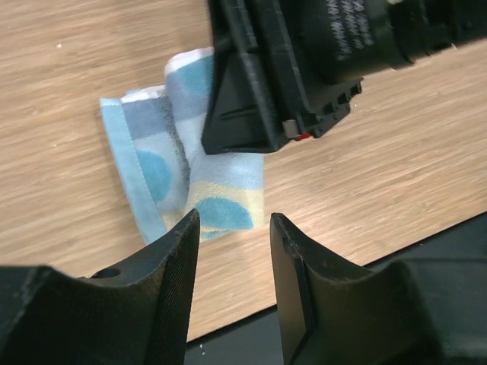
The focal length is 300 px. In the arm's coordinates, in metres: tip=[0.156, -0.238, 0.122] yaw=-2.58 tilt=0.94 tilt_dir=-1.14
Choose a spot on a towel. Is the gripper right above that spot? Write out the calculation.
Towel: at (154, 123)
Where the gripper would land: (222, 215)
Error right in the picture ≈ -0.050 m
Error up in the picture ≈ 0.069 m
Picture right, in the arm's axes = (cos(yaw), sin(yaw)) = (cos(-2.58), sin(-2.58)) = (-0.846, -0.533)
Picture up, in the arm's axes = (-sin(yaw), cos(yaw)) = (0.533, -0.846)
Move = error right × picture right + error up × picture up = -0.050 × (-0.846, -0.533) + 0.069 × (0.533, -0.846) = (0.079, -0.032) m
Target = tip + move = (0.156, -0.238) + (0.079, -0.032) = (0.235, -0.270) m
Length of the move = √(0.079² + (-0.032)²) = 0.085 m
Lined up (within 0.02 m)? 0.085 ≥ 0.02, so no
